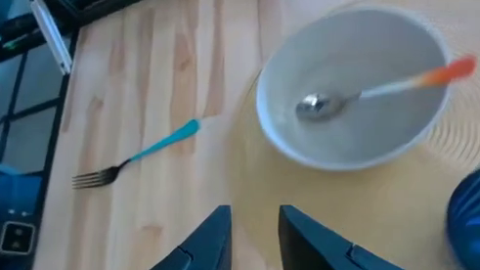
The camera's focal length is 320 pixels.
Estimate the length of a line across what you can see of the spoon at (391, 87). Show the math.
True size ≈ 17.1 cm
Edge pixels: (296, 111), (474, 68)
Apparent size = √((474 - 296)² + (111 - 68)²) = 183 px
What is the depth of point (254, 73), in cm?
42.2
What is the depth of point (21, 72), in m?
2.310
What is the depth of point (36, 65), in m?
2.260
